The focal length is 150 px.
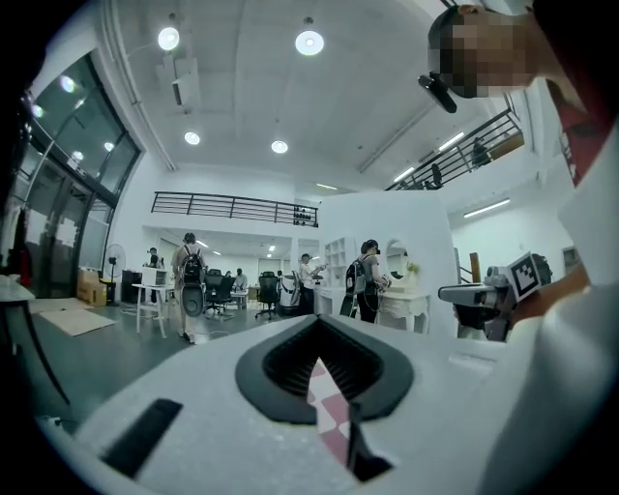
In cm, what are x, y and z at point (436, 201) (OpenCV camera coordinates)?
(164.0, -56.3, 157.7)

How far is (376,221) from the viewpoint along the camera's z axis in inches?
102.66

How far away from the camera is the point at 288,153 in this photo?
17.906 feet

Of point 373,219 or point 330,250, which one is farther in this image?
point 330,250

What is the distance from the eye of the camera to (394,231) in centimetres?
221.5

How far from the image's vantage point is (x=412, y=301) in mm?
1411

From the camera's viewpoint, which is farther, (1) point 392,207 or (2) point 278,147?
(2) point 278,147

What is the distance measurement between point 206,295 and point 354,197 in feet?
14.079

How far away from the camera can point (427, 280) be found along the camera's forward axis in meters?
1.617

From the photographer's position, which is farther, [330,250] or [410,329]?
[330,250]

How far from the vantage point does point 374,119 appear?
3.988 metres

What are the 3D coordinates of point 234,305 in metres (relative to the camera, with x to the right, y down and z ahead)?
(-2.705, 2.133, 4.410)

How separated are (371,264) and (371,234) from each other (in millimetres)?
1122

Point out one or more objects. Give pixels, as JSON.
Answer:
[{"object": "checked cloth", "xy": [328, 411]}]

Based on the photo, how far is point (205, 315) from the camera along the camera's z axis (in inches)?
113.46

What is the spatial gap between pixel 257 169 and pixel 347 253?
4.756 meters

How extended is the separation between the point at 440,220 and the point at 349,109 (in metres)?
4.698

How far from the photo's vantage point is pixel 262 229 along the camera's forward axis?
470.0cm
